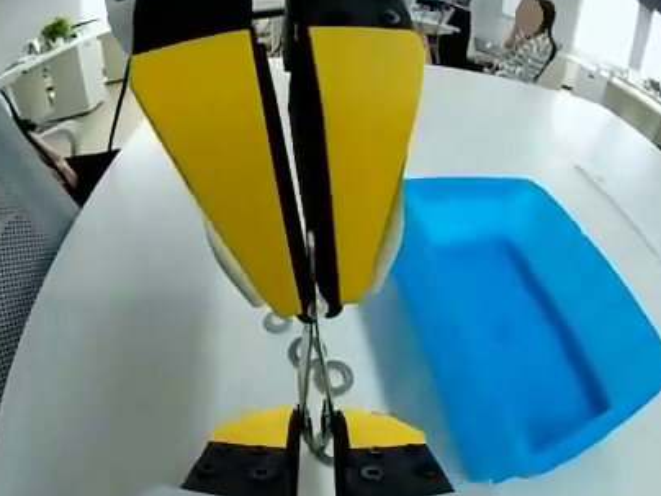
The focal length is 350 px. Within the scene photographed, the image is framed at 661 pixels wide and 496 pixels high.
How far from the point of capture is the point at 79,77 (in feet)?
7.317

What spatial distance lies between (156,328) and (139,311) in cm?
1.8

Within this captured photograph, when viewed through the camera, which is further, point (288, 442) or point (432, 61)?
point (432, 61)

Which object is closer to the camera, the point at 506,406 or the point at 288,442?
the point at 288,442

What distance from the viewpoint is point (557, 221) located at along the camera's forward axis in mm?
197

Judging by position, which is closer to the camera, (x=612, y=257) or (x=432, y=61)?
(x=612, y=257)

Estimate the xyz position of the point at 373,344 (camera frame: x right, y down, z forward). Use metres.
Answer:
(0.023, 0.051, 0.177)

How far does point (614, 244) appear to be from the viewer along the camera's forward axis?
0.258 metres

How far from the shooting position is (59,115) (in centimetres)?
243.1

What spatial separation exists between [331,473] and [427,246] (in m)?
0.112

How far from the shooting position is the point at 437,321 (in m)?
0.153

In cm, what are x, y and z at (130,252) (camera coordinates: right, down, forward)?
(-14.2, 0.3, 21.6)

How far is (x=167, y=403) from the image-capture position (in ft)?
0.467

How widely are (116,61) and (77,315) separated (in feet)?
13.641

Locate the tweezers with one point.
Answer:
(305,369)

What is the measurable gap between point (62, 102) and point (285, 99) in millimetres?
3346

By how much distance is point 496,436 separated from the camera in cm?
10.3

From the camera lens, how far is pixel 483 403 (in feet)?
0.375
